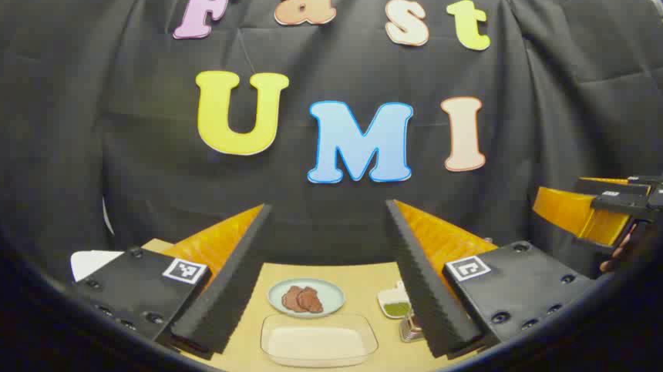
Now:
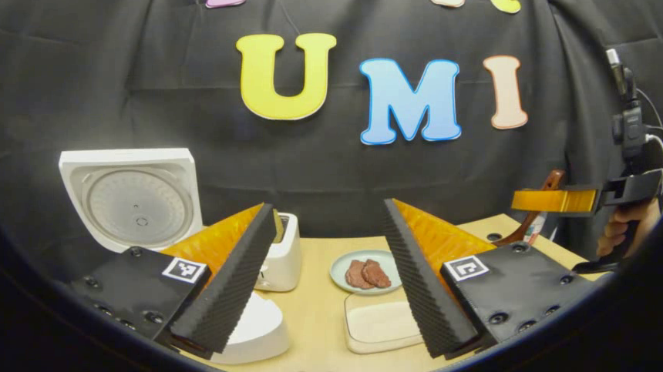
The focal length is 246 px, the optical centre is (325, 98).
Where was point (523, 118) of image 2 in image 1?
[480, 161]
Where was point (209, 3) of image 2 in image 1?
[176, 34]
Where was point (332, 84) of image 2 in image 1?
[283, 123]
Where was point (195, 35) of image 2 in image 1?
[161, 65]
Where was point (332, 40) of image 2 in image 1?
[285, 80]
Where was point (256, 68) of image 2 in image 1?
[212, 104]
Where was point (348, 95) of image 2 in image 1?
[299, 135]
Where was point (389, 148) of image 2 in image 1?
[336, 186]
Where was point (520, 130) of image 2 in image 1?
[477, 172]
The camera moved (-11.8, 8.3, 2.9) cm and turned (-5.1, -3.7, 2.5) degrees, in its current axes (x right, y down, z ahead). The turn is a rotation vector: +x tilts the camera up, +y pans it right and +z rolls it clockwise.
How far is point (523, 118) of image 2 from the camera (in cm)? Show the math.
In image 1: (480, 161)
Lens distortion: too large to triangulate
Depth ≈ 76.7 cm
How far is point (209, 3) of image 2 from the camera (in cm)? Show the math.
In image 1: (176, 34)
Lens distortion: too large to triangulate
Depth ≈ 91.8 cm
